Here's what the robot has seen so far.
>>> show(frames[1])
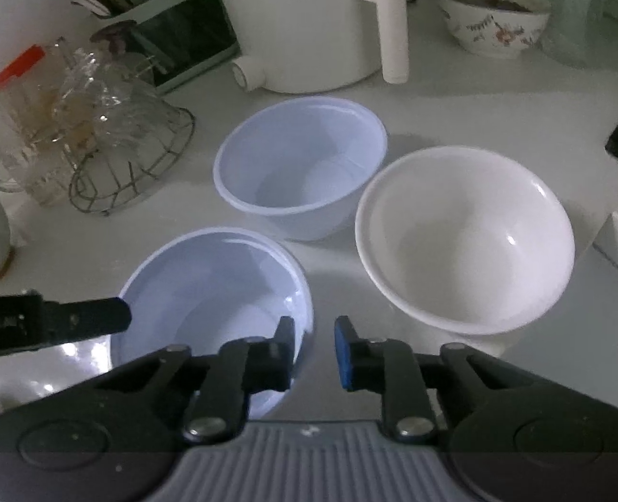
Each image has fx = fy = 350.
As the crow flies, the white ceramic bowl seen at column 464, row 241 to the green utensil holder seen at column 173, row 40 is 425 mm.
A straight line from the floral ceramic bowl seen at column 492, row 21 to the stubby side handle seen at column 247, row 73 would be 270 mm long.
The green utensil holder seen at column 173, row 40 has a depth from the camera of 373 mm.
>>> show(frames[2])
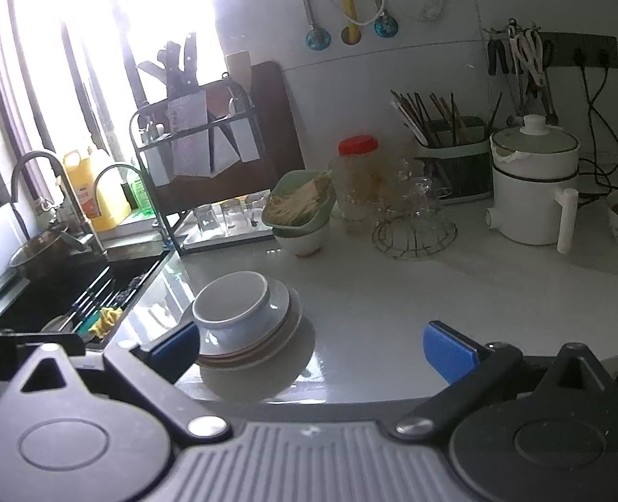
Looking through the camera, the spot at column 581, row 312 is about 393 mm away.
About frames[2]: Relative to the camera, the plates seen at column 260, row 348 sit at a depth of 468 mm.
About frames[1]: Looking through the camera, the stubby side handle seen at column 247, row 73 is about 319 mm away.
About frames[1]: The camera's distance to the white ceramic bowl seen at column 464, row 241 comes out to 215 mm.
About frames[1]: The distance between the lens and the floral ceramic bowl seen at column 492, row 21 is 268 mm.
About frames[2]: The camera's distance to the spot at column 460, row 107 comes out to 697 mm.
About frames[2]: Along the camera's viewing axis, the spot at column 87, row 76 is 852 mm out.
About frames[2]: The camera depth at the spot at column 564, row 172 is 442 mm.
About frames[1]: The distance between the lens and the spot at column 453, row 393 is 70 mm.
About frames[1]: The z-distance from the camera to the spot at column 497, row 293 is 188 mm.
